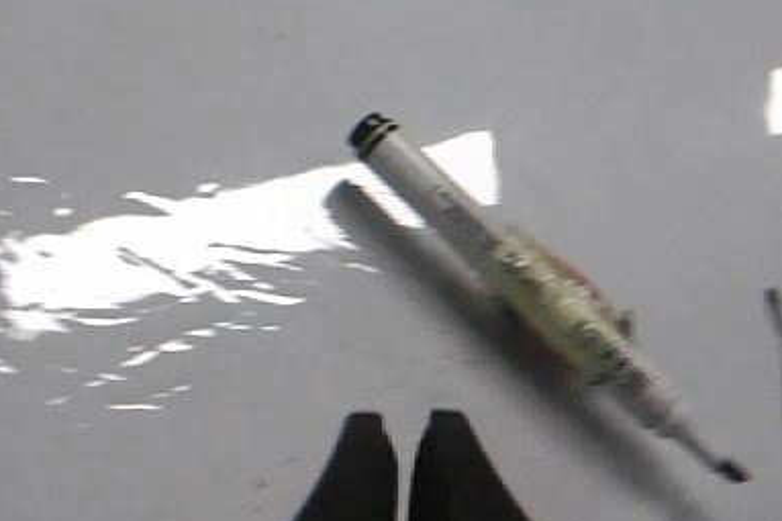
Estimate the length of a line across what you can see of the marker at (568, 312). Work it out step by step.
Real size: about 14.5 cm
Opposite edges: (362, 121), (747, 478)
Size in pixels = sqrt((747 - 362)^2 + (478 - 121)^2) = 525 px
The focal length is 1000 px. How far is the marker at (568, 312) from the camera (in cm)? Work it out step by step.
Depth = focal length * real size / size in pixels = 1000 * 14.5 / 525 = 27.6 cm
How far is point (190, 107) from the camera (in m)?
0.292
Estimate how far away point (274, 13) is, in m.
0.317
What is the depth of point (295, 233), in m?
0.282
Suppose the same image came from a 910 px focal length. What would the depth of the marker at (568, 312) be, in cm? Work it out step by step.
Depth = focal length * real size / size in pixels = 910 * 14.5 / 525 = 25.1 cm
